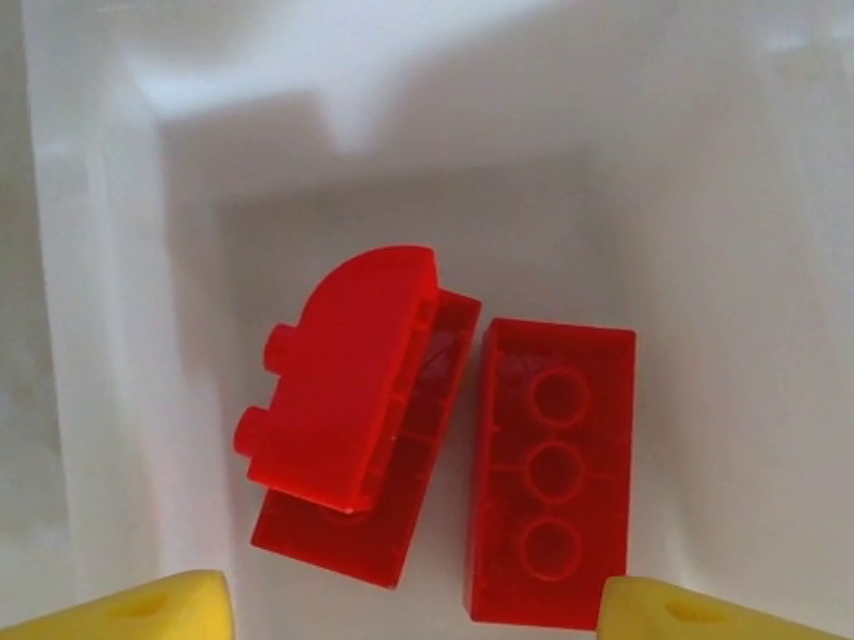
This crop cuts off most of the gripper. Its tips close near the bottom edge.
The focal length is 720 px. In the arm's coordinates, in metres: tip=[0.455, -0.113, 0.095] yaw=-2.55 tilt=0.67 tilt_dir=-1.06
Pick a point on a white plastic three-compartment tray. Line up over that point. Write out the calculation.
White plastic three-compartment tray: pixel (245, 162)
Where the gripper would land: (396, 571)
Offset right in the picture ≈ -0.034 m
Offset up in the picture ≈ 0.086 m
Picture right, in the arm's axes = (cos(yaw), sin(yaw)) = (cos(-2.55), sin(-2.55)) = (-0.830, -0.558)
Picture up, in the arm's axes = (-sin(yaw), cos(yaw)) = (0.558, -0.830)
Move = offset right × picture right + offset up × picture up = -0.034 × (-0.830, -0.558) + 0.086 × (0.558, -0.830) = (0.076, -0.052) m
Target = tip + move = (0.455, -0.113) + (0.076, -0.052) = (0.531, -0.165) m
Length of the move = √(0.076² + (-0.052)²) = 0.092 m
Lined up to begin with (within 0.02 m)? 0.092 ≥ 0.02, so no
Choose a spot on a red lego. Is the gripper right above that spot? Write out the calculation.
Red lego: pixel (552, 470)
Where the gripper would land: (396, 571)
Offset right in the picture ≈ 0.033 m
Offset up in the picture ≈ 0.021 m
Picture right, in the arm's axes = (cos(yaw), sin(yaw)) = (cos(-2.55), sin(-2.55)) = (-0.830, -0.558)
Picture up, in the arm's axes = (-sin(yaw), cos(yaw)) = (0.558, -0.830)
Move = offset right × picture right + offset up × picture up = 0.033 × (-0.830, -0.558) + 0.021 × (0.558, -0.830) = (-0.016, -0.036) m
Target = tip + move = (0.455, -0.113) + (-0.016, -0.036) = (0.439, -0.149) m
Length of the move = √((-0.016)² + (-0.036)²) = 0.039 m
Lined up (within 0.02 m)? 0.039 ≥ 0.02, so no
